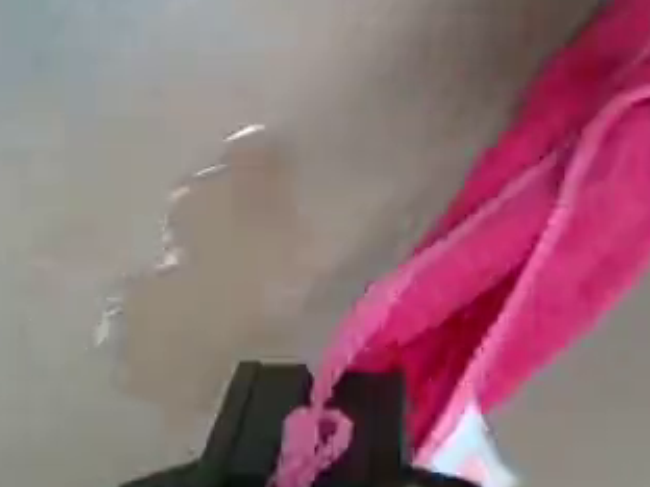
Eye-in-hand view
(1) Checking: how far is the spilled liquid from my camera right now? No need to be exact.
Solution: 13 in
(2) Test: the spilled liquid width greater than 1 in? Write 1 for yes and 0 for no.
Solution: 1
